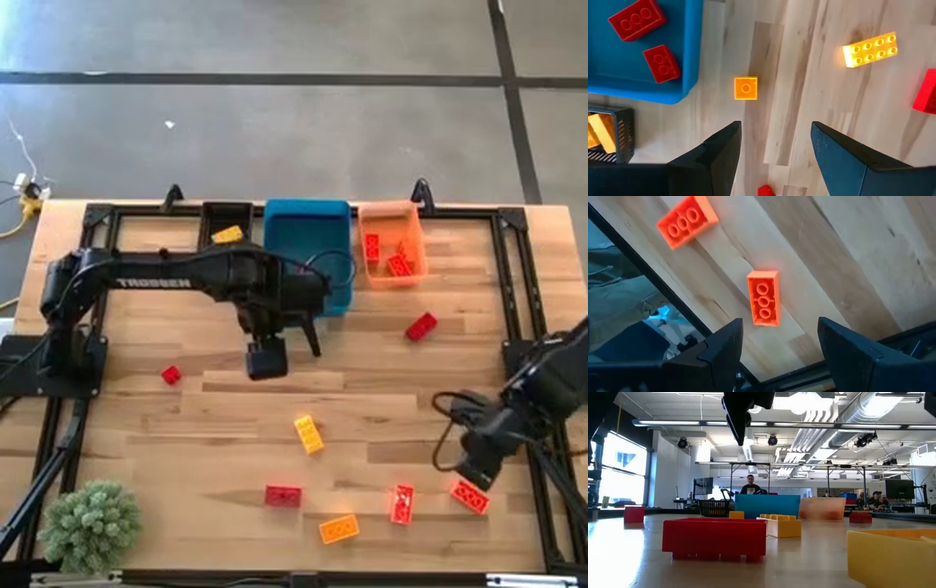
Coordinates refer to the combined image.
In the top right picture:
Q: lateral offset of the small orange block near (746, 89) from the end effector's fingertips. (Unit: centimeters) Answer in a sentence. Taken left-right from the claw, the small orange block near (746, 89) is located 4 cm to the left.
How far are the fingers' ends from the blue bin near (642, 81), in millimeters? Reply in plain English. Straight-line range from the fingertips to the blue bin near (642, 81): 267 mm.
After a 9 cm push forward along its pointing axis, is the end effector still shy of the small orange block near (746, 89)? yes
